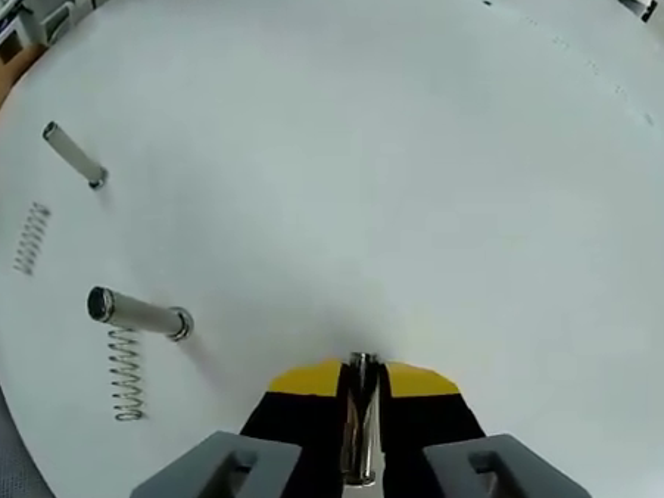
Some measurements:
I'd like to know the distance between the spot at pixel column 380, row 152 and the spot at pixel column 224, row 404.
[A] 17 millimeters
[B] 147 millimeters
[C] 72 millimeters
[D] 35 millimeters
B
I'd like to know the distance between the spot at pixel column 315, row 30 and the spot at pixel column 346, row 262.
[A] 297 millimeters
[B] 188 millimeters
B
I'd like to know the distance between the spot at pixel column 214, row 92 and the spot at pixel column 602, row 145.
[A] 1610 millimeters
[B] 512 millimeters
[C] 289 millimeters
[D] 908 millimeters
C
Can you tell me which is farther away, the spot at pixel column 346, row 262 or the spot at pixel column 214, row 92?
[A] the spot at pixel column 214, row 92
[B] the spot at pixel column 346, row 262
A
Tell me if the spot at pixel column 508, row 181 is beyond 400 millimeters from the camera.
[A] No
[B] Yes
A
